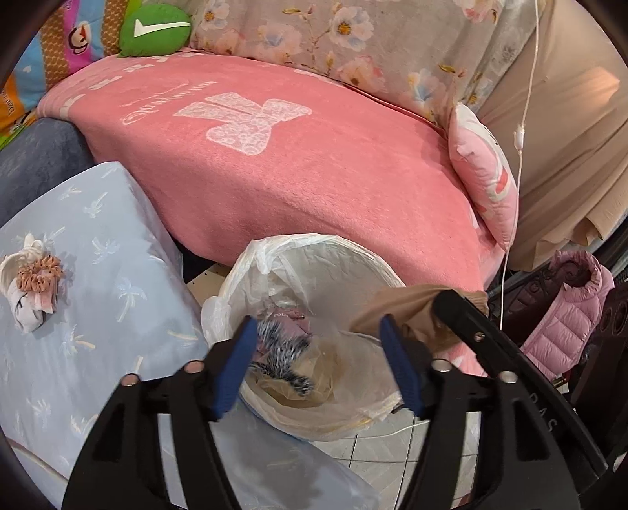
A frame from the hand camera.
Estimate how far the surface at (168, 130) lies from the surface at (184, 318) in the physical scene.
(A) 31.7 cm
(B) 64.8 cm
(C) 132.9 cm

(A)

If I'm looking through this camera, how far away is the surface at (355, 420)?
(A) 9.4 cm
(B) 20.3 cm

(B)

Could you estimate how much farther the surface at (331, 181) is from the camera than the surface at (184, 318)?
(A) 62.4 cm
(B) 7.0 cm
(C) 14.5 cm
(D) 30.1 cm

(C)

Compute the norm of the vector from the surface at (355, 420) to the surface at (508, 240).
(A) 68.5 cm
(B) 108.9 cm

(A)

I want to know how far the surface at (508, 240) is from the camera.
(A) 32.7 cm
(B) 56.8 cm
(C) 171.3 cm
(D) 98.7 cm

(B)

